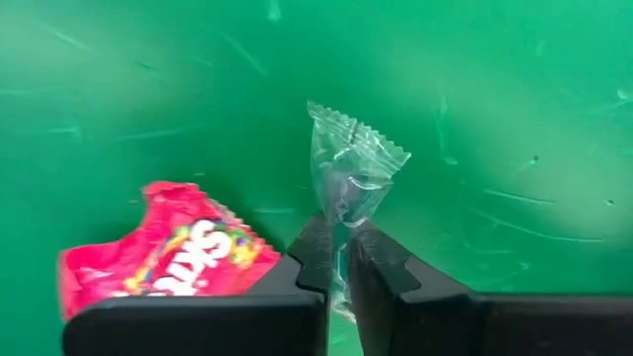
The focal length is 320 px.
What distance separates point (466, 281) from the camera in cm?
12.8

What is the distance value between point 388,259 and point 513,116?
0.075 m

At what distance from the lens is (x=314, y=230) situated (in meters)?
0.089

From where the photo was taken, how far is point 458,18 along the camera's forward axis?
10.1 cm

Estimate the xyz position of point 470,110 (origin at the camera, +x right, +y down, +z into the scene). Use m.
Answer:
(0.053, -0.022, 0.109)

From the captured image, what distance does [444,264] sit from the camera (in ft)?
0.415

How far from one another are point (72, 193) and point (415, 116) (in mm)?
131

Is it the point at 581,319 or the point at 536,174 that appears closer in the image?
the point at 581,319

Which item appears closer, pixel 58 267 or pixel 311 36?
pixel 311 36

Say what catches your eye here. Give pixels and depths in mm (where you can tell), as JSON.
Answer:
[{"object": "red pack", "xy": [162, 251], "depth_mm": 111}, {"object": "clear-wrapped candy", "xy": [348, 170]}]

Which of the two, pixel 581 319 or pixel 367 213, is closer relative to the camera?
pixel 581 319

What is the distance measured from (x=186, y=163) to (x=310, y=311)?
0.096 metres

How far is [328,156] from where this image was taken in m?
0.112

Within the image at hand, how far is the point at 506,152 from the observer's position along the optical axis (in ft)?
0.370

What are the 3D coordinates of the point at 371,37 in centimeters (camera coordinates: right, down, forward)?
(1.9, -4.5, 10.3)

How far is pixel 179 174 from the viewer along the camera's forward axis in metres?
0.119

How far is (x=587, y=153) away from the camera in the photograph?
0.112m

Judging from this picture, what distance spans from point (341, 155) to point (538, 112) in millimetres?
69
